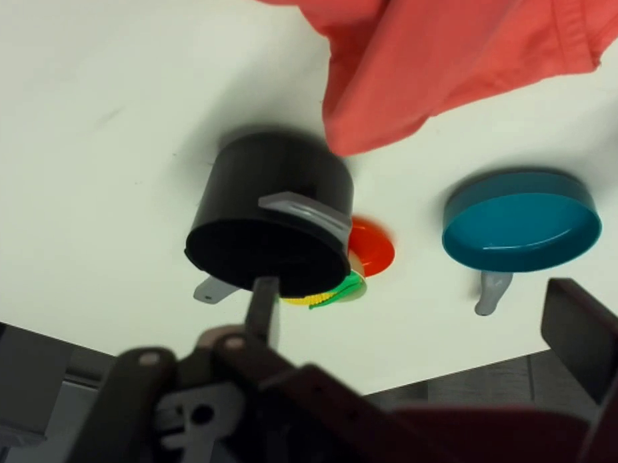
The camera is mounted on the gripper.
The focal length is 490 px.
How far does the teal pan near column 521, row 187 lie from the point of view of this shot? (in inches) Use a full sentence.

The distance between the lens and the teal pan near column 521, row 187 is 13.8 in.

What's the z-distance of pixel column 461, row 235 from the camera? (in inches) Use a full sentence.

From where the picture was taken, pixel column 461, row 235 is about 16.7 in away.

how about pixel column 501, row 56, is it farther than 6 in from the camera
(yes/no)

Yes

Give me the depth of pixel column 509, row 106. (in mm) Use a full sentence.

Measured from the camera, pixel column 509, row 106 is 317 mm away.

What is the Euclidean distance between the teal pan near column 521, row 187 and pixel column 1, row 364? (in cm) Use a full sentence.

Measured in 3D, the distance from the teal pan near column 521, row 187 to pixel column 1, row 364 is 240.8 cm.

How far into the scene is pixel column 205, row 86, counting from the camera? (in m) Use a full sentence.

Pixel column 205, row 86 lies at roughly 0.331 m from the camera.

